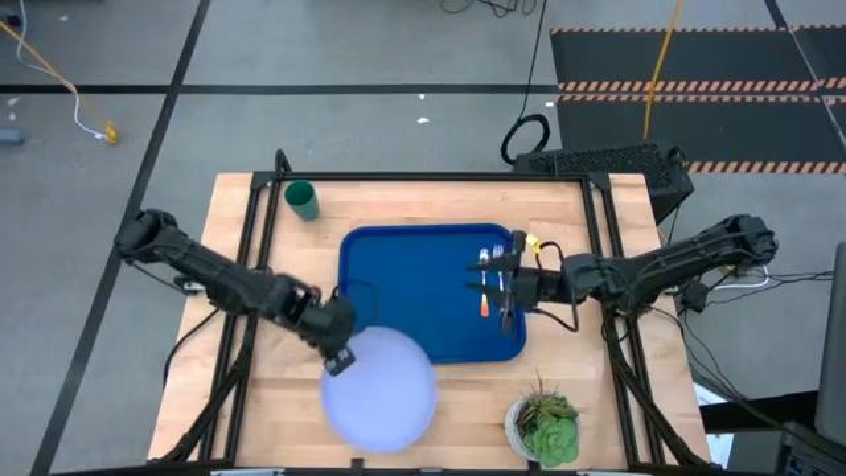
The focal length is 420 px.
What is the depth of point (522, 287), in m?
0.66
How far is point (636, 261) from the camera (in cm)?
71.4
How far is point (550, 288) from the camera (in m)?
0.71
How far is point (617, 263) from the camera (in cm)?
72.0
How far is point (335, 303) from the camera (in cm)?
82.1
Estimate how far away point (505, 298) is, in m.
0.73
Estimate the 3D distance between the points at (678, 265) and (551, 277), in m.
0.20
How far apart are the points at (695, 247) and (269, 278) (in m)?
0.69
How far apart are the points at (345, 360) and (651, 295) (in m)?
0.63
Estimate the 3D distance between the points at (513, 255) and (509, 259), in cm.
0.9
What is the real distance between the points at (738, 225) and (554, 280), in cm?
32.7
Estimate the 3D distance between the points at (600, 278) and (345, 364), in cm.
46.5
